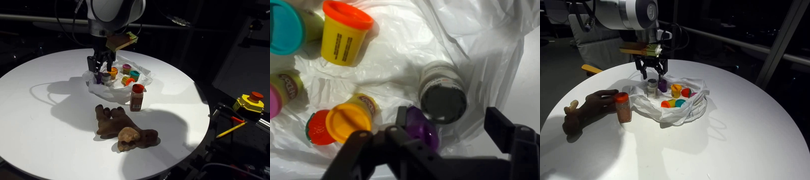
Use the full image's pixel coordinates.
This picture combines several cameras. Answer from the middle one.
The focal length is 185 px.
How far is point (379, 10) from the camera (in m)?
0.21
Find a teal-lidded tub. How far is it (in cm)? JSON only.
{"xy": [280, 28], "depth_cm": 17.5}
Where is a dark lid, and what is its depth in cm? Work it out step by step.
Location: (443, 104)
Opposite edges: (421, 104), (466, 104)
Apparent span = 466 - 421 = 45 px
Real span ≈ 3.8 cm
Depth = focal length · real span / apparent span = 185 · 3.8 / 45 = 15.6 cm
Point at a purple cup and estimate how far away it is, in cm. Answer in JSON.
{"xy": [424, 130], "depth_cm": 19.5}
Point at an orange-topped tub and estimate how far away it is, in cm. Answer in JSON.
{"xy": [348, 121], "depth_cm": 20.6}
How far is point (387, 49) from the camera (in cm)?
21.9
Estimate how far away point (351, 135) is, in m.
0.11
